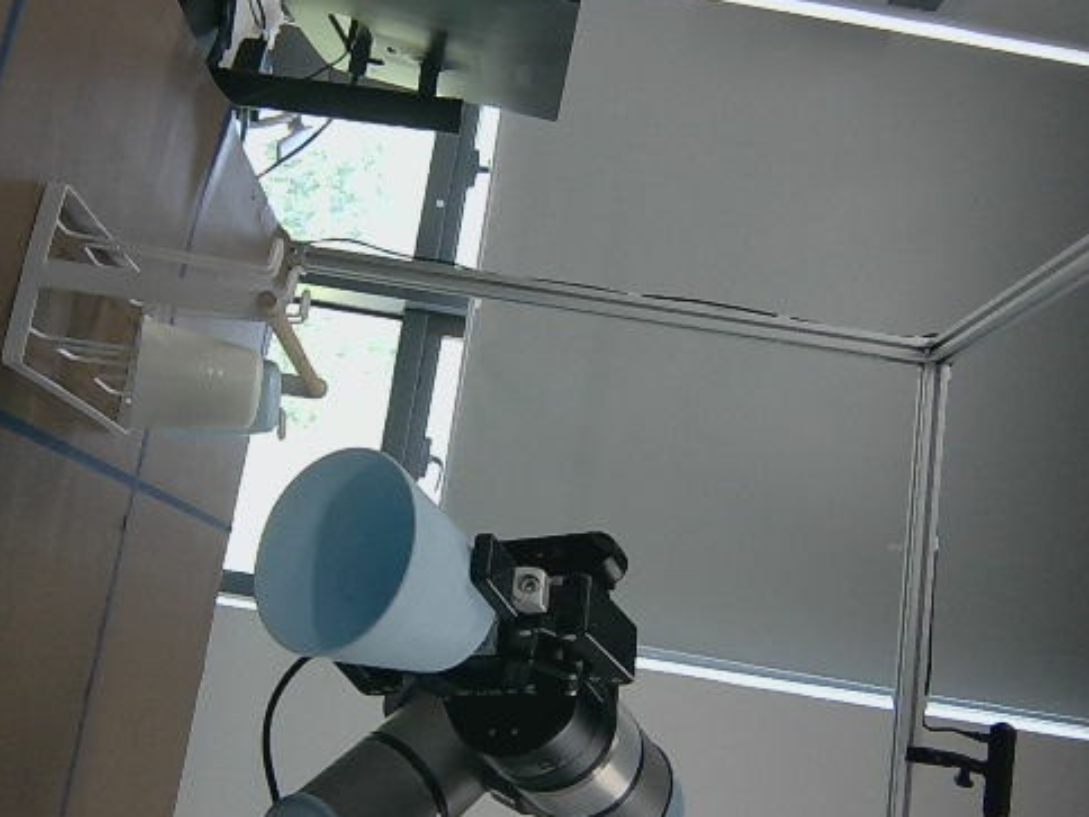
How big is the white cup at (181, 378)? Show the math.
Actual span: about 8.5 cm
Edge pixels: (132, 371), (259, 390)
Span in the image = sqrt((259 - 132)^2 + (390 - 371)^2) = 128 px
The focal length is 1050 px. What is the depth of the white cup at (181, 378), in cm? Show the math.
Depth = focal length * actual span / span in the image = 1050 * 8.5 / 128 = 69.7 cm
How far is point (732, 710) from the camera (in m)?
2.43
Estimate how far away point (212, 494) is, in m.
1.26
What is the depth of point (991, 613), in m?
2.60
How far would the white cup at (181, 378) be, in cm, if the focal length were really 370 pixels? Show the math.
Depth = focal length * actual span / span in the image = 370 * 8.5 / 128 = 24.6 cm
